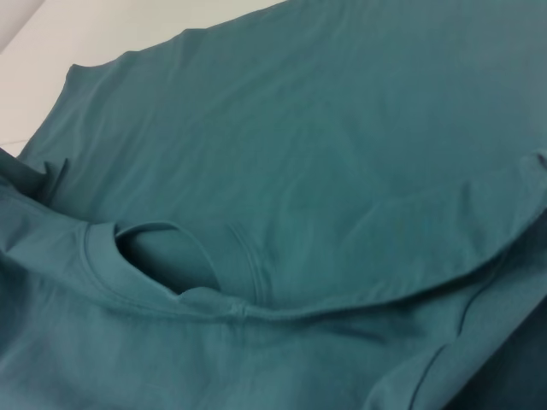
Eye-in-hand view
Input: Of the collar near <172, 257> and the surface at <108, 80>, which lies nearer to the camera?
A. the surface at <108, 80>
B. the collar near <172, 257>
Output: B
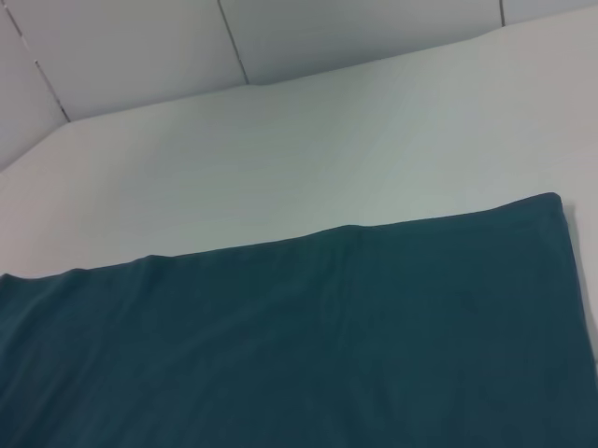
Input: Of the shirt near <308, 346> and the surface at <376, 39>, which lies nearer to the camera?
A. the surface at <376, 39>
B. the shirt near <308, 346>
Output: B
